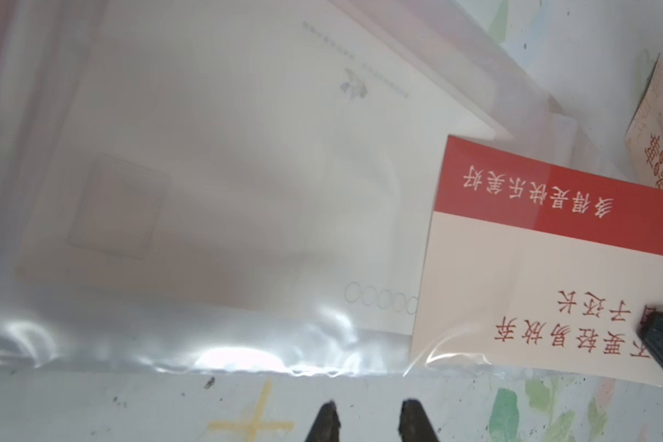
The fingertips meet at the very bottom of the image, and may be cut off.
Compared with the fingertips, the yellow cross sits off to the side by 4.3cm to the left.
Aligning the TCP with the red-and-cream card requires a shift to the right.
